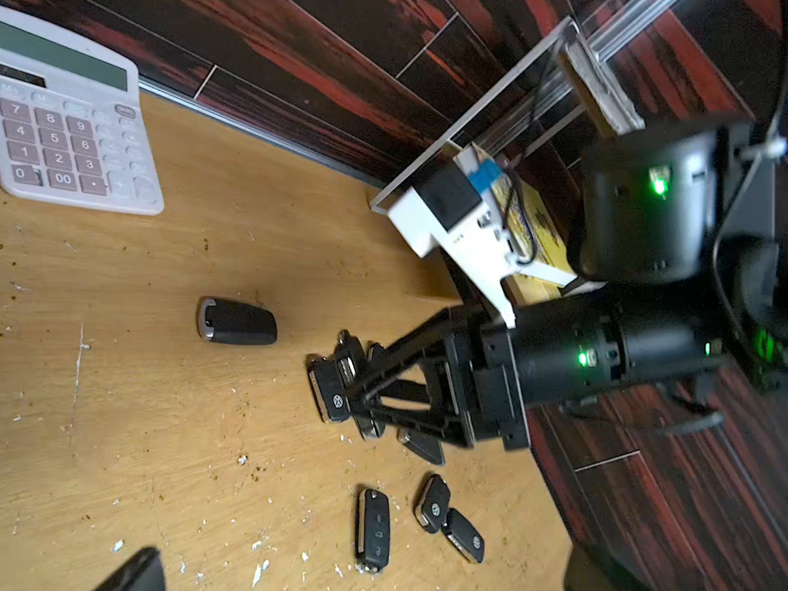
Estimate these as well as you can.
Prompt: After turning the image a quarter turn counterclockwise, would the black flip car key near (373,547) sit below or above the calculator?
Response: above

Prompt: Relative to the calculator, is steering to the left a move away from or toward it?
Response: toward

